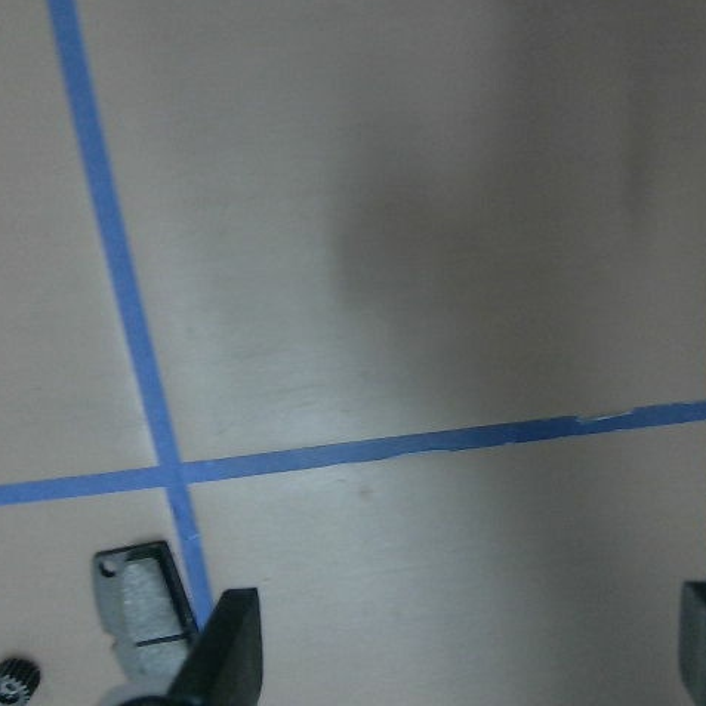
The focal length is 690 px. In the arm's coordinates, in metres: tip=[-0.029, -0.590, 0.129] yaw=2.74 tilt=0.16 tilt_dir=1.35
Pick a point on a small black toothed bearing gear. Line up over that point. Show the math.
Small black toothed bearing gear: at (12, 684)
Going straight down, the gripper lands at: (433, 402)
Offset right in the picture ≈ -0.202 m
Offset up in the picture ≈ -0.135 m
Picture right, in the arm's axes = (cos(yaw), sin(yaw)) = (cos(2.74), sin(2.74)) = (-0.920, 0.391)
Picture up, in the arm's axes = (-sin(yaw), cos(yaw)) = (-0.391, -0.920)
Move = offset right × picture right + offset up × picture up = -0.202 × (-0.920, 0.391) + (-0.135) × (-0.391, -0.920) = (0.239, 0.045) m
Goal = tip + move = (-0.029, -0.590) + (0.239, 0.045) = (0.210, -0.545) m
Distance to move = √(0.239² + 0.045²) = 0.243 m
Already lined up (within 0.02 m)? 0.243 ≥ 0.02, so no
